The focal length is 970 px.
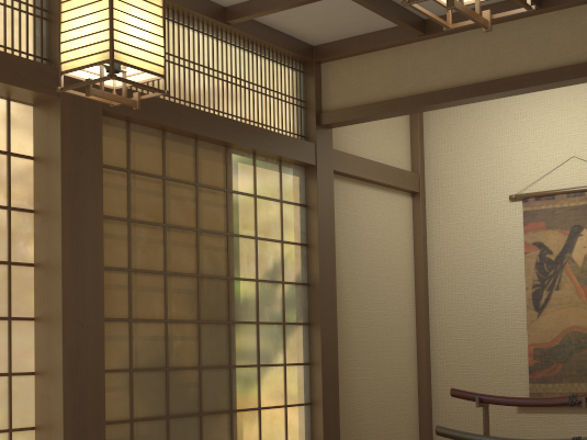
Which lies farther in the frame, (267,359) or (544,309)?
(544,309)

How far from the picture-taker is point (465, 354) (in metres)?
7.00

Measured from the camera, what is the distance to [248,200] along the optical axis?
5743mm

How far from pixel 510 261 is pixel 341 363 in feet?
4.90

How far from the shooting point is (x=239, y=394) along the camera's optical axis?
549cm

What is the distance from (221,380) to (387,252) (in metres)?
2.02

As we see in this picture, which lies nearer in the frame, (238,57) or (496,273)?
(238,57)

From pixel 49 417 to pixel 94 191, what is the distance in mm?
1067

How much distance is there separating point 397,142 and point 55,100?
3235mm

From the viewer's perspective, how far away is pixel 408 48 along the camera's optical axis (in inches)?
235

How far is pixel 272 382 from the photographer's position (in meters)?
5.75

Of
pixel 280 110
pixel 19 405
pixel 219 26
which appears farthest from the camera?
pixel 280 110

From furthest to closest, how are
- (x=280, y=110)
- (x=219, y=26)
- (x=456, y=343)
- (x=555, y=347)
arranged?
(x=456, y=343)
(x=555, y=347)
(x=280, y=110)
(x=219, y=26)

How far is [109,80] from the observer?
309 centimetres

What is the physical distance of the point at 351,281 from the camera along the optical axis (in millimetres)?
6526

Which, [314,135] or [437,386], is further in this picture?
[437,386]

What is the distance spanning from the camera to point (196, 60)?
550cm

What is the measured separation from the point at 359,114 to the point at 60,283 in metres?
2.39

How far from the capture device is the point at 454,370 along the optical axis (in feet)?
23.1

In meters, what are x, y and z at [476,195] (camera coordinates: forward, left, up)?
(7.08, -1.34, 0.18)

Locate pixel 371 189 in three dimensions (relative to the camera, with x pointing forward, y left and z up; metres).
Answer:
(6.85, -0.55, 0.21)

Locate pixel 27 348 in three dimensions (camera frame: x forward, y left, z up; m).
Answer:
(4.49, 1.21, -0.59)

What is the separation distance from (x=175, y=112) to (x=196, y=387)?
1.46m
